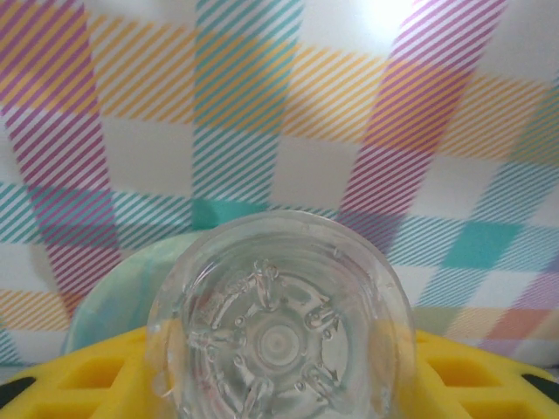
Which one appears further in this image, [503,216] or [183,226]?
[503,216]

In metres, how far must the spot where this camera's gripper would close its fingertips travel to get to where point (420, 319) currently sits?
0.55

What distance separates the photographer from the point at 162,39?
29.0 cm

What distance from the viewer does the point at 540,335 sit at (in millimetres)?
634

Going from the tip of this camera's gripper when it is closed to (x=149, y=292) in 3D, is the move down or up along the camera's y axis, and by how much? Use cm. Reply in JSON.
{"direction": "down", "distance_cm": 6.1}

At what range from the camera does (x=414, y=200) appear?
416mm

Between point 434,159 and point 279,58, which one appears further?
point 434,159

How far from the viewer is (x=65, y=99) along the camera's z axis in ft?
1.03

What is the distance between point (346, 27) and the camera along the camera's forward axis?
29.6cm

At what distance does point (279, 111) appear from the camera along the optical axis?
0.34 meters

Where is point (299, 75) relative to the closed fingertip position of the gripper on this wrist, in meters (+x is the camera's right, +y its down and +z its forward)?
(0.022, -0.161, 0.225)

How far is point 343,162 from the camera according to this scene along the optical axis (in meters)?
0.38

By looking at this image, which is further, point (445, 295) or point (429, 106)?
point (445, 295)

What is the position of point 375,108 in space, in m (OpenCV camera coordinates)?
(0.101, -0.102, 0.343)

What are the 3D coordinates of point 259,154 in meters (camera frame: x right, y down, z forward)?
(-0.015, -0.060, 0.363)

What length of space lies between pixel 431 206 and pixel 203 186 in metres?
0.28

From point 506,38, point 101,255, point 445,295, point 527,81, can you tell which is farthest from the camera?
point 445,295

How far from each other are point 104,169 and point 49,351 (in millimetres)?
367

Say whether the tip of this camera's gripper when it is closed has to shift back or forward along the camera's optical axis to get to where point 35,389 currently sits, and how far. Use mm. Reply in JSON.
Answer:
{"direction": "back", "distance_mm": 31}

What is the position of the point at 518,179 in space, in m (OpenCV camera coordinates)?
(0.295, -0.038, 0.410)

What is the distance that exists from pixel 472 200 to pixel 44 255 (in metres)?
0.54

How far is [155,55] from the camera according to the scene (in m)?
0.30

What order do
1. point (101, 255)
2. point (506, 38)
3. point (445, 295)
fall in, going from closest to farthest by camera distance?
point (506, 38) < point (101, 255) < point (445, 295)

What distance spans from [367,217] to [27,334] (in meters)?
0.53

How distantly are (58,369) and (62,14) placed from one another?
0.31 m

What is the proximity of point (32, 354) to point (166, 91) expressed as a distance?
497 mm

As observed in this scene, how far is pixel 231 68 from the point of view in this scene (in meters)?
0.31
